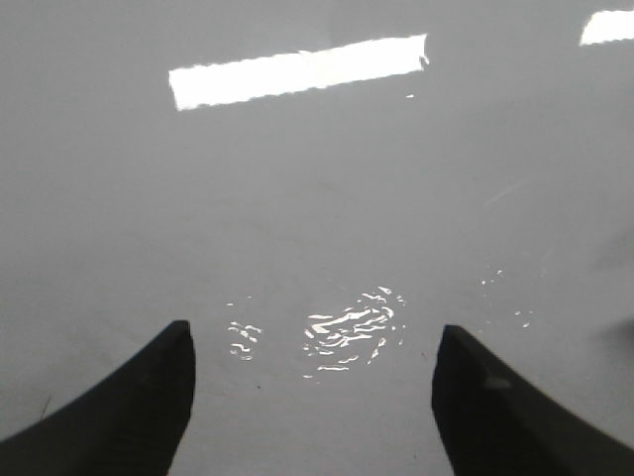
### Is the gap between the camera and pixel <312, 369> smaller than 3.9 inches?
no

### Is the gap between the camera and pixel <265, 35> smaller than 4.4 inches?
no

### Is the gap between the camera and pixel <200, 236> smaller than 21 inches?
yes

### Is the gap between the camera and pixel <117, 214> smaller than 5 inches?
no

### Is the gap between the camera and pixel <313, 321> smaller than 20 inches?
yes

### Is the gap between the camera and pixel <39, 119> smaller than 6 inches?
no

